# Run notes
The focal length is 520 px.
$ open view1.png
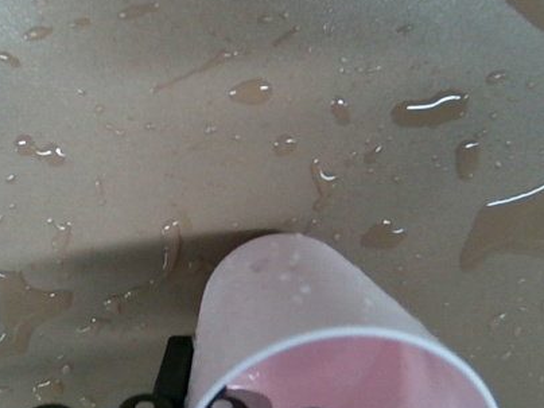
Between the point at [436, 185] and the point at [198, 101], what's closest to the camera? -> point at [198, 101]
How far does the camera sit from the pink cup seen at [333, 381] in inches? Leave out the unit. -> 7.7
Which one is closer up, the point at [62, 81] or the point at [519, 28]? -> point at [62, 81]
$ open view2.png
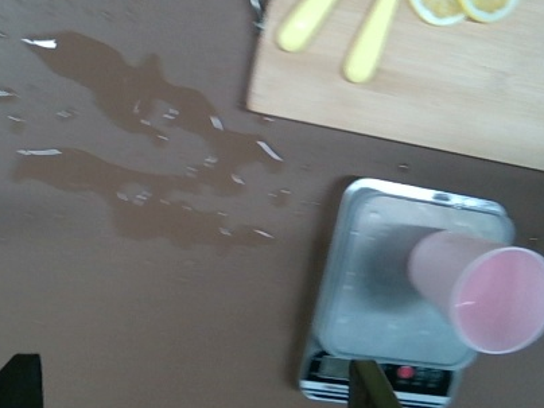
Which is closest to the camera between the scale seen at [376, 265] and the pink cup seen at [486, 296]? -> pink cup
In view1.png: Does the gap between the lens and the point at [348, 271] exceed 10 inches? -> no
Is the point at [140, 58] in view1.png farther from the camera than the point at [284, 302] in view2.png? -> no
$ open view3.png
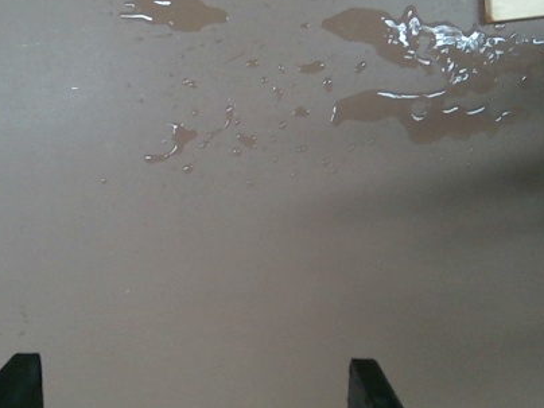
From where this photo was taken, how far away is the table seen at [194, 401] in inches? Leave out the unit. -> 25.2
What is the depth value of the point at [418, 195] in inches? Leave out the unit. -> 24.2
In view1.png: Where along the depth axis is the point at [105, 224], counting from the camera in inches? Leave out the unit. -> 7.0
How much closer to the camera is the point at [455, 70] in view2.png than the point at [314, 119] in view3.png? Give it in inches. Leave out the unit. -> 5.9
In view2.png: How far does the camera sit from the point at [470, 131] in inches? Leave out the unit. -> 17.8
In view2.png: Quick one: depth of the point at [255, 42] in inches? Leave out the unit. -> 16.2
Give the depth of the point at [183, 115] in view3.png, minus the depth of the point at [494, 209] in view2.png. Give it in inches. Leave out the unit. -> 4.8
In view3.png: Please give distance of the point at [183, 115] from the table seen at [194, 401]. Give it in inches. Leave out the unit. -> 13.7
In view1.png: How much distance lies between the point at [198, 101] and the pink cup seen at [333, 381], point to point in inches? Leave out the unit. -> 4.4
